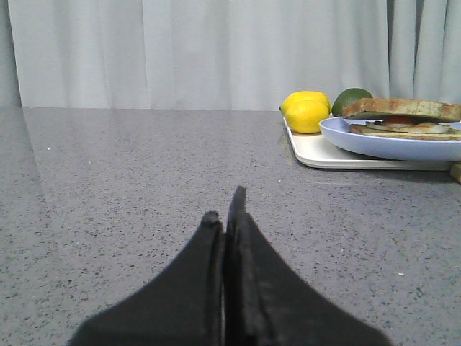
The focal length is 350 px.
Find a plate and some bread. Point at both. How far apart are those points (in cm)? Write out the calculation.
Plate: at (388, 143), depth ≈ 40.4 cm
Bread: at (400, 109), depth ≈ 45.3 cm
Offset in the image plane ≈ 5.9 cm
Depth offset = 45.3 - 40.4 = 4.9 cm
Distance = sqrt(offset in the image plane^2 + depth offset^2) = sqrt(5.9^2 + 4.9^2) = 7.7 cm
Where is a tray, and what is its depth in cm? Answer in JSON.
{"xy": [317, 153], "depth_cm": 50.1}
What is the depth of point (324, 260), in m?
0.270
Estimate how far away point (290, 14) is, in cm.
71.4
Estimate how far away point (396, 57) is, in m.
0.732
